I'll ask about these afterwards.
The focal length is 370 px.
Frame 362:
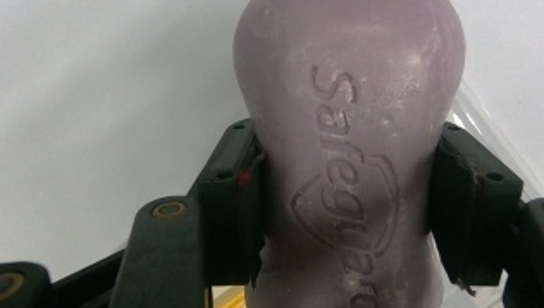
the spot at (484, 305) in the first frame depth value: 17.7 centimeters.
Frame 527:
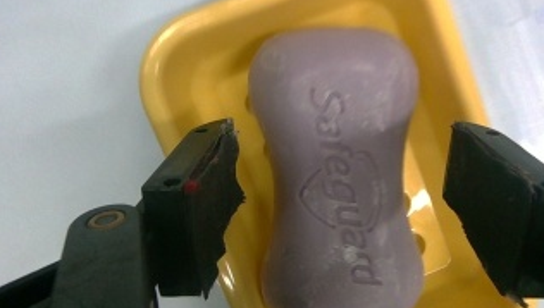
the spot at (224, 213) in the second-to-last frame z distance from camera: 7.5 centimeters.
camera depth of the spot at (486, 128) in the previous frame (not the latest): 16.0 centimeters.
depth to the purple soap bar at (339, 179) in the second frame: 10.7 centimeters.
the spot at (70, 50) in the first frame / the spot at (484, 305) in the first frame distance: 22.7 centimeters.
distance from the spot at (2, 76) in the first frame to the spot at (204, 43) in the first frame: 9.0 centimeters.
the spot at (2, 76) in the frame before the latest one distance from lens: 17.3 centimeters.
